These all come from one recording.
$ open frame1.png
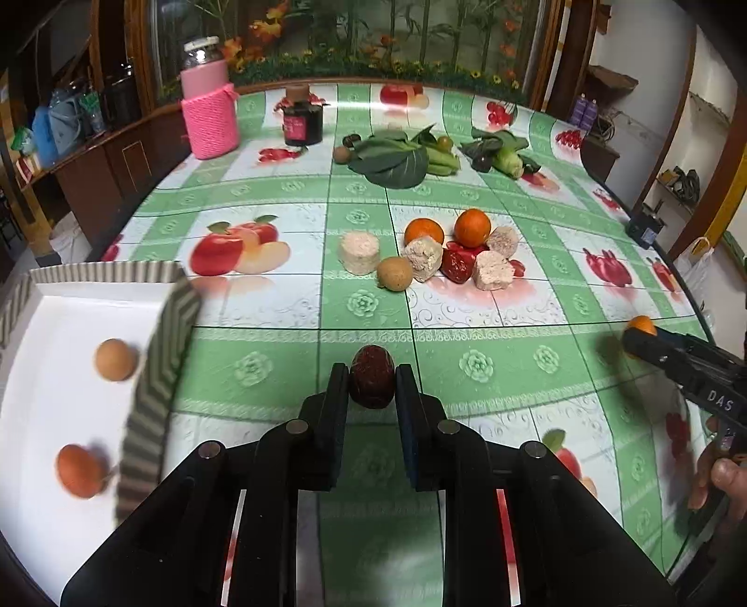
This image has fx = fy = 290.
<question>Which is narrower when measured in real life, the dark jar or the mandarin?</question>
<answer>the mandarin</answer>
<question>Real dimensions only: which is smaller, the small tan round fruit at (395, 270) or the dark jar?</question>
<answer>the small tan round fruit</answer>
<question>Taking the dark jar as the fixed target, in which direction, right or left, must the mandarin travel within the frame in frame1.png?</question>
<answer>left</answer>
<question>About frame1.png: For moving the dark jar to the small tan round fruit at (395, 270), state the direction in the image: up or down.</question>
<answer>down</answer>
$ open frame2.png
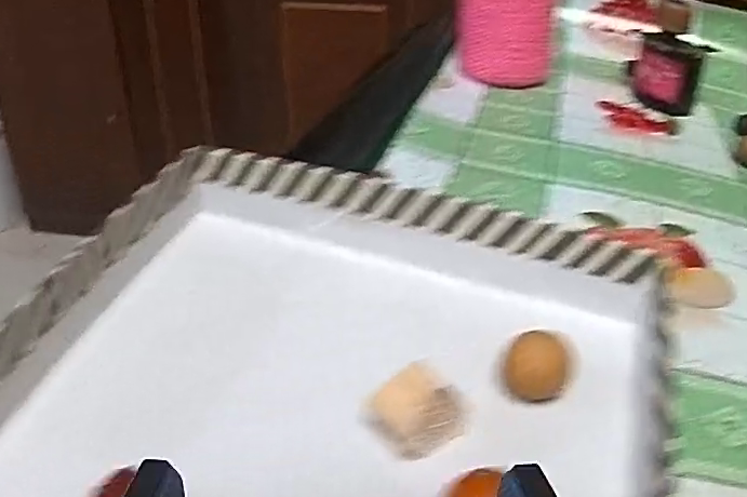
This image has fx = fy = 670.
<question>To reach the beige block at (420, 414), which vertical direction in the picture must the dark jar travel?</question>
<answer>down</answer>
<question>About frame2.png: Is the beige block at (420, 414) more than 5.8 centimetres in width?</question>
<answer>no</answer>
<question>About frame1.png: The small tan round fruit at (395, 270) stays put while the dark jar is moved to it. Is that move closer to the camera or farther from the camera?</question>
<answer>closer</answer>
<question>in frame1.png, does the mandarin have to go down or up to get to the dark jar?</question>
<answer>up</answer>
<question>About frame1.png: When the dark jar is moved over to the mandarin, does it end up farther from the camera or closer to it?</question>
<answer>closer</answer>
